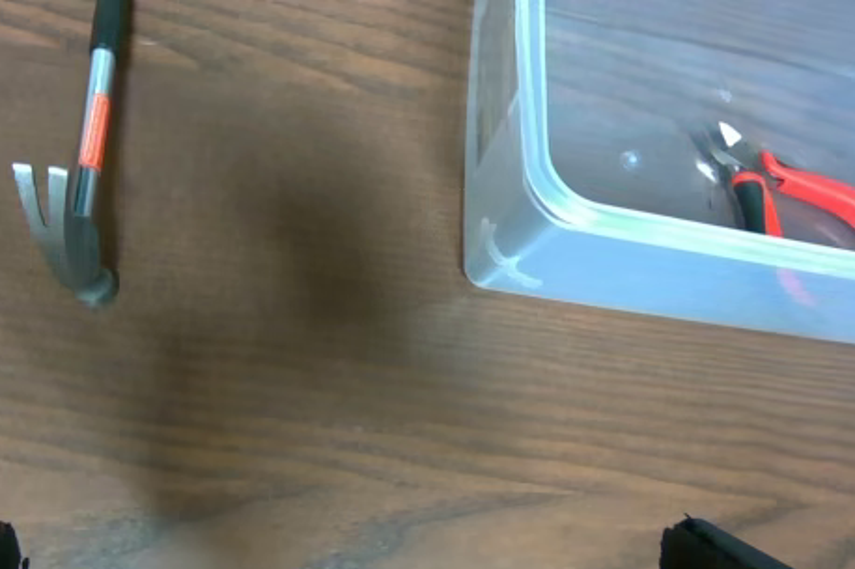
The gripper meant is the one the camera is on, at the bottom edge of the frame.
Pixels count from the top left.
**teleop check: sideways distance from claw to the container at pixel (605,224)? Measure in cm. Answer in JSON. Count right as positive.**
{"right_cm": 7.2}

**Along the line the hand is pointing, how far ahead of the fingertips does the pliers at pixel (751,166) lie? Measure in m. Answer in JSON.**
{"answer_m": 0.252}

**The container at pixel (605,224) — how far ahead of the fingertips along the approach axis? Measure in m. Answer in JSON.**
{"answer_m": 0.103}

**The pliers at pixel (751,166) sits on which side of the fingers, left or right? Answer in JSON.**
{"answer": "right"}

